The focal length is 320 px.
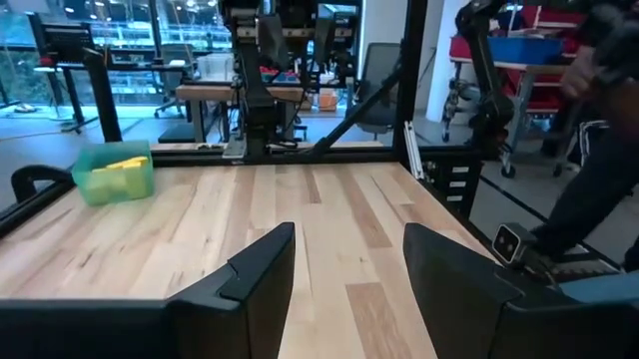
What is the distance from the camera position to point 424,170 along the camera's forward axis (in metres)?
0.838

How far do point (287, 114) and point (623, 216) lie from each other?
2.503 meters

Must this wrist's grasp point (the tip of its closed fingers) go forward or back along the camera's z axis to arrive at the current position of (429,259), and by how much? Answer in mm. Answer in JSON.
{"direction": "back", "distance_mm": 23}

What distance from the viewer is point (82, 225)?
20.70 inches

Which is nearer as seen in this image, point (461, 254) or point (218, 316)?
point (218, 316)

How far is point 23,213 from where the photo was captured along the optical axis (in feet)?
1.733

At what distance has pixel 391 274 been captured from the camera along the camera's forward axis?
0.427 metres

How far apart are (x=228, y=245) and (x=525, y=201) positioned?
7.770 feet

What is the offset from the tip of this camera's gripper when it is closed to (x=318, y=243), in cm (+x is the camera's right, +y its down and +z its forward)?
(-1.7, 7.4, 38.1)

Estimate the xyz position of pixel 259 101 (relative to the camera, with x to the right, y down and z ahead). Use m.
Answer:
(-0.143, -0.184, 0.731)

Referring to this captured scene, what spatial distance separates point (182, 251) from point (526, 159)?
308.7 centimetres

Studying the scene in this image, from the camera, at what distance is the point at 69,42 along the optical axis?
2955 mm

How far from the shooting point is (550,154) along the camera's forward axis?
9.203 feet

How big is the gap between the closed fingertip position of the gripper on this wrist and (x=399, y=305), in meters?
0.305

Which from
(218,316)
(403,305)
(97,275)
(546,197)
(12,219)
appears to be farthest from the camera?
(546,197)

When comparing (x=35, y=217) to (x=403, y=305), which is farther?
(x=35, y=217)

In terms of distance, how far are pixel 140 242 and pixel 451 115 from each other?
296.5cm

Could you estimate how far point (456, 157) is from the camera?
82.5cm

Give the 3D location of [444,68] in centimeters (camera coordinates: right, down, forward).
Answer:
(130.3, -121.8, 343.0)

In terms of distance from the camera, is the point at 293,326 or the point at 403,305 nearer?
the point at 293,326

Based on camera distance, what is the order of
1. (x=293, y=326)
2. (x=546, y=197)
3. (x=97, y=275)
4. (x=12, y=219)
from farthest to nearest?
(x=546, y=197)
(x=12, y=219)
(x=97, y=275)
(x=293, y=326)

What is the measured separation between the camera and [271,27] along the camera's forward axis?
1.456 ft

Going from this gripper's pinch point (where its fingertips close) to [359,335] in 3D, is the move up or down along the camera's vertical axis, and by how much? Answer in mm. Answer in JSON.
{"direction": "down", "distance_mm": 141}

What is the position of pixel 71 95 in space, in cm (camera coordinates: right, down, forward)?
(-250.6, -87.2, 319.2)

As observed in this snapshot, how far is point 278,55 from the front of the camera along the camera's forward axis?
0.453m

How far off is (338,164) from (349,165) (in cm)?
2.7

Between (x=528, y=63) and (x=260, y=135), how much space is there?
8.533ft
